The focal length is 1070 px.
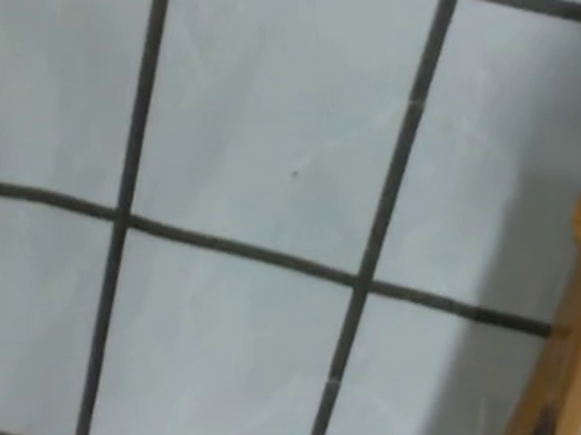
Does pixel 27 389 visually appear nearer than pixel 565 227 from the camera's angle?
No

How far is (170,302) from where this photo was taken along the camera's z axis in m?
0.185

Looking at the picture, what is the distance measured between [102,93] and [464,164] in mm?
59

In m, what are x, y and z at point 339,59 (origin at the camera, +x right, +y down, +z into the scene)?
(0.007, -0.024, 0.166)

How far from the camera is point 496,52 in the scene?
0.533 ft

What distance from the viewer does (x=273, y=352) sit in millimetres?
186

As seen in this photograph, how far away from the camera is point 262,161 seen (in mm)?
174

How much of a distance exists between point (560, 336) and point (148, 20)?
8.2 centimetres

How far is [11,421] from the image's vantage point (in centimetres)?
19.9

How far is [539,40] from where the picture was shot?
16.1 cm

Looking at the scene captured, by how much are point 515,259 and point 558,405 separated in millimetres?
24

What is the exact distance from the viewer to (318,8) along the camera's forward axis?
164 millimetres

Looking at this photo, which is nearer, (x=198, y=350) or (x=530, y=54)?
(x=530, y=54)

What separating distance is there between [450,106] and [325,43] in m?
0.021

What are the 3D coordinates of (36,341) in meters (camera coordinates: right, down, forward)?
(-0.046, 0.022, 0.192)

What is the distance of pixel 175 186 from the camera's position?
177mm

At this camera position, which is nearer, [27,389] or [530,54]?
[530,54]

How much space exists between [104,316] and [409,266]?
0.178 feet

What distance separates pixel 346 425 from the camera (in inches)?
7.46

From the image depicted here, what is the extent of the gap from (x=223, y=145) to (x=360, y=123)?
2.2 cm

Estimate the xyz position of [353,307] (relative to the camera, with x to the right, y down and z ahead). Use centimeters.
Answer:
(1.1, 1.5, 18.1)
